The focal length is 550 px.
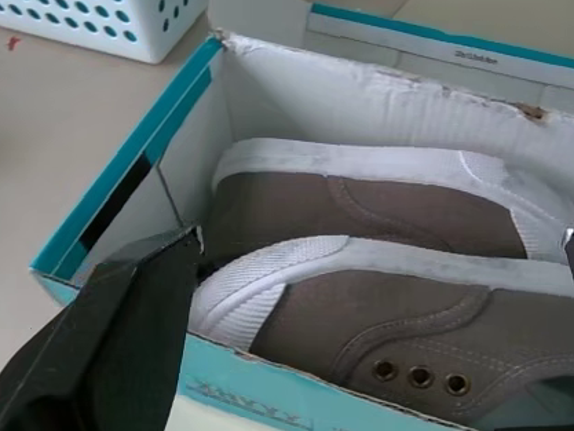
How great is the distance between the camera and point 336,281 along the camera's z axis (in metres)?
0.18

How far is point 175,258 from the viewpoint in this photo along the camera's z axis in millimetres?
93

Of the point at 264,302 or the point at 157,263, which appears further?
the point at 264,302

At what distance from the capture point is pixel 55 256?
178mm

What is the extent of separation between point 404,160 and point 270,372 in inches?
3.90

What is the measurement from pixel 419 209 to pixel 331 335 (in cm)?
6.0

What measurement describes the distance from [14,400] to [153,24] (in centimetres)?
32.0

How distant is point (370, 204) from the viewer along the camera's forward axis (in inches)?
8.12

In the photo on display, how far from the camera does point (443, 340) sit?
17.1 cm

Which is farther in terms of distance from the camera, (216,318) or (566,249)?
(216,318)

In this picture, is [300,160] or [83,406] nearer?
[83,406]

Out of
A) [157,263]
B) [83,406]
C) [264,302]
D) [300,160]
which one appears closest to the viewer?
[83,406]

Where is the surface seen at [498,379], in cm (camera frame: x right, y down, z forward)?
(6.6, 5.1, 16.3)

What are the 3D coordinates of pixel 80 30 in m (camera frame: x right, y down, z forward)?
(-0.133, -0.120, 0.366)

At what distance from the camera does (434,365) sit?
6.62 inches

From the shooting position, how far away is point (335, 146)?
0.726 ft

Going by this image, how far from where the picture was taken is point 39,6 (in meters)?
0.36

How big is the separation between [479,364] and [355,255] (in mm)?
53

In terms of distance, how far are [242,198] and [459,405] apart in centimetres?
11.4

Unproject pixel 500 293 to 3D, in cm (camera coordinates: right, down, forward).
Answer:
(7.1, 2.6, 17.5)

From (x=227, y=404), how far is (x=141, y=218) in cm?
8.0

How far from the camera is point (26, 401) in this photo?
0.06 meters

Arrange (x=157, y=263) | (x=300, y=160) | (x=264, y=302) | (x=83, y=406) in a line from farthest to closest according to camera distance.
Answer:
(x=300, y=160) > (x=264, y=302) > (x=157, y=263) > (x=83, y=406)
